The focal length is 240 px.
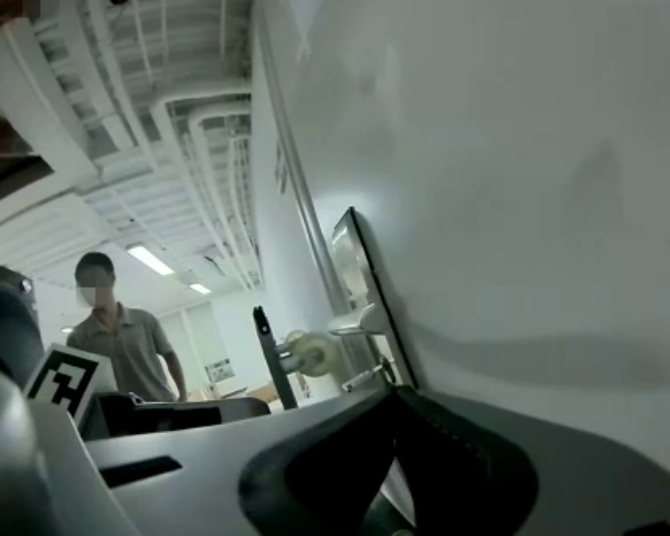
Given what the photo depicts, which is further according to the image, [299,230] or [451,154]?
[299,230]

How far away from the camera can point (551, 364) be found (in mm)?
99

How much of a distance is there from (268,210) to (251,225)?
5.112 ft

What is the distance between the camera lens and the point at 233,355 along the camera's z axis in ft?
16.465

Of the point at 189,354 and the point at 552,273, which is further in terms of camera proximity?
the point at 189,354

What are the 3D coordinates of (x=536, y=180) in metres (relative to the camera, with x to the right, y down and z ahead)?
(0.094, -0.044, 0.086)

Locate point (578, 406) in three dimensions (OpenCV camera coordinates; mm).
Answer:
(134, 83, 83)

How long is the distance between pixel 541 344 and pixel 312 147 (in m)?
0.372

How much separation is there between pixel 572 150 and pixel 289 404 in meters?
0.646

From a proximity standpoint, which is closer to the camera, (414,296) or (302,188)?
(414,296)

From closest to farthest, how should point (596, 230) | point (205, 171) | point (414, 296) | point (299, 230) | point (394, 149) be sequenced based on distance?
point (596, 230), point (394, 149), point (414, 296), point (299, 230), point (205, 171)

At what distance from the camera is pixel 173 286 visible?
374.8 centimetres

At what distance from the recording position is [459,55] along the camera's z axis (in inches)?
3.99

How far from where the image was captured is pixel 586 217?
68mm

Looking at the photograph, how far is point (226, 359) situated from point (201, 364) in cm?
57.8

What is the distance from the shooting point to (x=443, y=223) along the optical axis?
15.6 centimetres

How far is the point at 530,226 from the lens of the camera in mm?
96

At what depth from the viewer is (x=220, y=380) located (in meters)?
5.082

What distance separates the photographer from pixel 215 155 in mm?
1516

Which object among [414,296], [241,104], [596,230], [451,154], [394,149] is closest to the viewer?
[596,230]

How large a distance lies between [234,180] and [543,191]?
2018 mm

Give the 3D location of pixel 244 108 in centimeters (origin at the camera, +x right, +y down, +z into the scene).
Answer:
(-50.7, -81.3, 116.3)

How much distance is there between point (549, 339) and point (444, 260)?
0.090 meters
